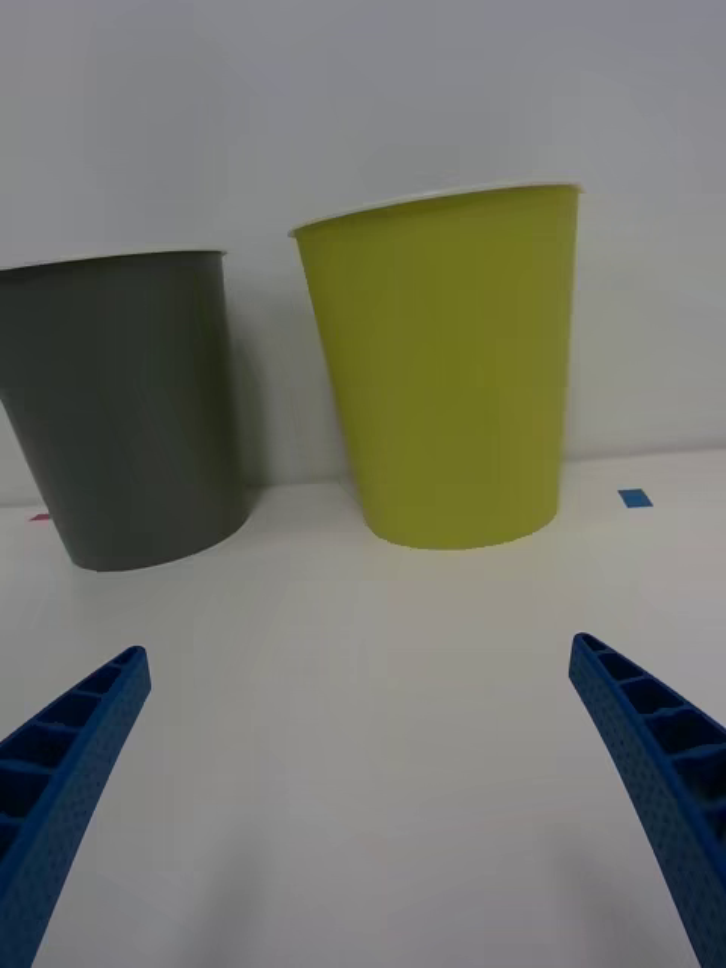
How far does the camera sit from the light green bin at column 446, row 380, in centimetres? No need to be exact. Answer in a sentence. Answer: The light green bin at column 446, row 380 has a depth from the camera of 38 centimetres.
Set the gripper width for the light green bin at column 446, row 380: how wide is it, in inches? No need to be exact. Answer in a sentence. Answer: To fit around the light green bin at column 446, row 380, the fingers should spread 7 inches.
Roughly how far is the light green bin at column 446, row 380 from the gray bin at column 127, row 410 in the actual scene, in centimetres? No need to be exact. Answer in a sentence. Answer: The Euclidean distance from the light green bin at column 446, row 380 to the gray bin at column 127, row 410 measures 23 centimetres.
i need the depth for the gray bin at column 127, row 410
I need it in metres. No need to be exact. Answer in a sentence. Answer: Seen from the camera, the gray bin at column 127, row 410 lies at a depth of 0.42 metres.
